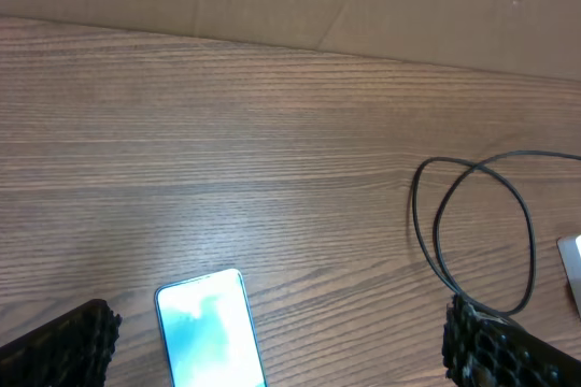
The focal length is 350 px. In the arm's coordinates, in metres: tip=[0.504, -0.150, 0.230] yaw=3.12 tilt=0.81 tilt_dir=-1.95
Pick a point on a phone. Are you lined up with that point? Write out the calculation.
Phone: pixel (202, 305)
Going straight down, the gripper lands at: (190, 302)
Gap right in the image ≈ 0.011 m
Gap up in the image ≈ -0.003 m
Image right, in the arm's axes = (cos(yaw), sin(yaw)) = (cos(3.12), sin(3.12)) = (-1.000, 0.022)
Image up, in the arm's axes = (-sin(yaw), cos(yaw)) = (-0.022, -1.000)
Move = gap right × image right + gap up × image up = 0.011 × (-1.000, 0.022) + (-0.003) × (-0.022, -1.000) = (-0.011, 0.003) m
New position = tip + move = (0.504, -0.150) + (-0.011, 0.003) = (0.493, -0.147) m
Length of the move = √((-0.011)² + 0.003²) = 0.011 m
Lined up (within 0.02 m)? 0.011 < 0.02, so yes
